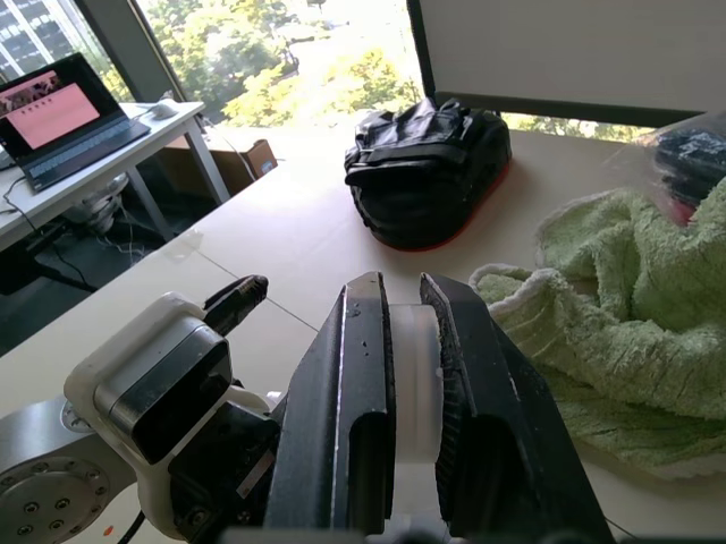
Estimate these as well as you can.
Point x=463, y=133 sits 500 millimeters from the camera.
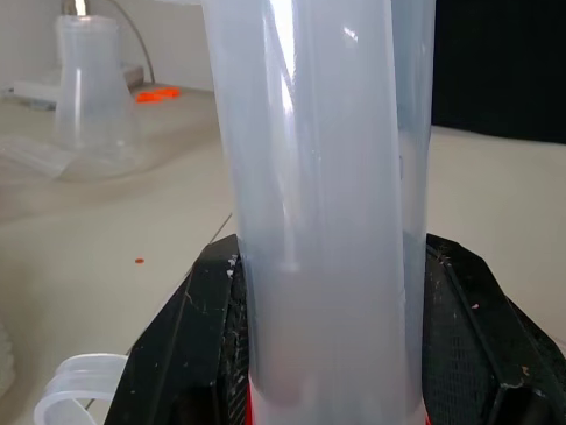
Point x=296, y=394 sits 81 millimeters from the camera.
